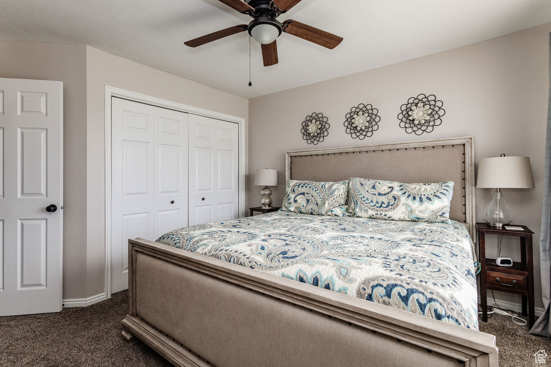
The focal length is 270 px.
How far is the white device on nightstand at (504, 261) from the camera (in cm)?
218.4
